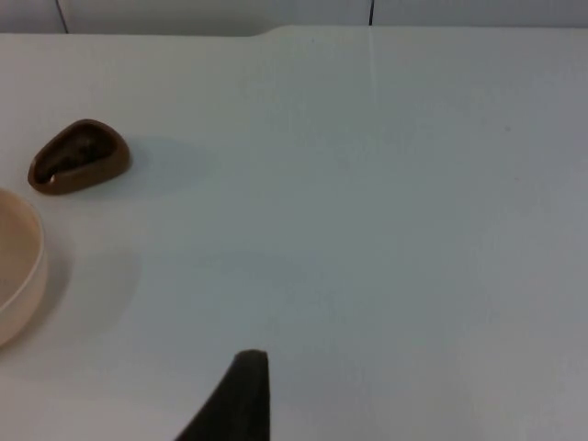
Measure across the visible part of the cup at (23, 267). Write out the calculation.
True size ≈ 10.0 cm
Edges: (23, 199), (23, 326)
Apparent size = 326 − 199 = 127 px
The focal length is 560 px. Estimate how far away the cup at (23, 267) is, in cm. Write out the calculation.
Depth = focal length × true size / apparent size = 560 × 10.0 / 127 = 44.1 cm
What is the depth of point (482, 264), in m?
0.47
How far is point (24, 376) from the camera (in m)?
0.41
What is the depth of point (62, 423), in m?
0.39
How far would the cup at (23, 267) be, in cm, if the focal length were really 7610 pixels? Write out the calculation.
Depth = focal length × true size / apparent size = 7610 × 10.0 / 127 = 599.2 cm
